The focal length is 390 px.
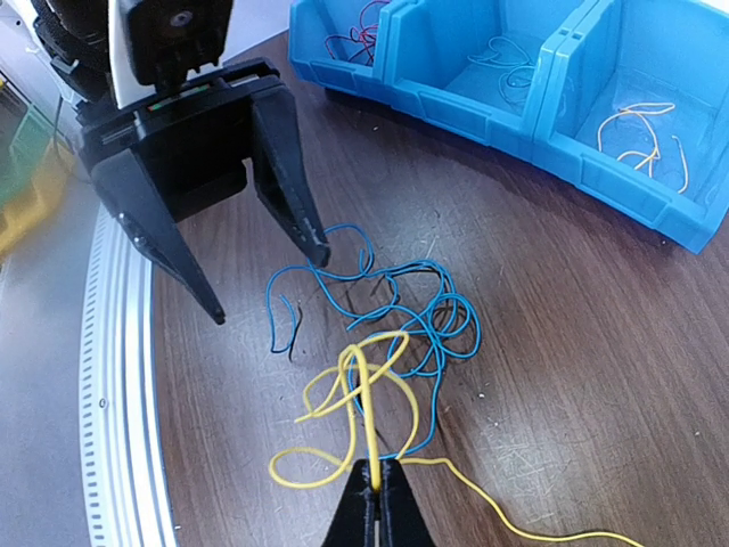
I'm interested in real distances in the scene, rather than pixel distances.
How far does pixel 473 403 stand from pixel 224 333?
21.5 cm

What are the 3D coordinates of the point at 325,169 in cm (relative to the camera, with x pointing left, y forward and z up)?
(4.5, 37.9, 10.2)

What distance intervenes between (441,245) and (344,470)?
0.605ft

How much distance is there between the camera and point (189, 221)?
405mm

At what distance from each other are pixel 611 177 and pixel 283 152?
0.224 meters

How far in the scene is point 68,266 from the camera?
17.78 inches

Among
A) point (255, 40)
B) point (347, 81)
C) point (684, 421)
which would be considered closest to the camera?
point (684, 421)

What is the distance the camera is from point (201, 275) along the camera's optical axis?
0.452 ft

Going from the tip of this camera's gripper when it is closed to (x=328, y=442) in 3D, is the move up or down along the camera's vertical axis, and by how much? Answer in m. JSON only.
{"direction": "down", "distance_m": 0.067}

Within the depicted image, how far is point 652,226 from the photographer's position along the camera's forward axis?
0.760 ft

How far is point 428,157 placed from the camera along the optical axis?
1.145ft

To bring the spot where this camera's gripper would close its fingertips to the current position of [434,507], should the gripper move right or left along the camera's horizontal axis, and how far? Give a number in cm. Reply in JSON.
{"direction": "right", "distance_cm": 4.0}

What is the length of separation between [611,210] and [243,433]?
34.7 cm

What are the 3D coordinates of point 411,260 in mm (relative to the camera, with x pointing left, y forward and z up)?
(-33, 304, 8)

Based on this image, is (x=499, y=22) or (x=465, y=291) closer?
(x=465, y=291)

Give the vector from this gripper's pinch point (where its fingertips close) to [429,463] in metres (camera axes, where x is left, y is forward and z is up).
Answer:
(-0.038, 0.139, -0.072)

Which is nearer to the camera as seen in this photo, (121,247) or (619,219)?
(619,219)

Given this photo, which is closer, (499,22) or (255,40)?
(499,22)

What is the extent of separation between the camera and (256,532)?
0.770 ft

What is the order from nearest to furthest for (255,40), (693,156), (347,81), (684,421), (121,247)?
(684,421), (693,156), (347,81), (121,247), (255,40)

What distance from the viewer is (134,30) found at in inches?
3.50

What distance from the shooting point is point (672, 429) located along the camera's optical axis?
0.621ft

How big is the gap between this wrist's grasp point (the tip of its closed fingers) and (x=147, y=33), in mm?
150

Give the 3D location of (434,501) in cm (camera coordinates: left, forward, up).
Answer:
(-4.2, 21.8, -15.0)

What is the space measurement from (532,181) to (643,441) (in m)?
0.223

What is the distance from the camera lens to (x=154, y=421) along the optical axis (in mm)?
300

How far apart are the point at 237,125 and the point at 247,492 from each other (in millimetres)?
254
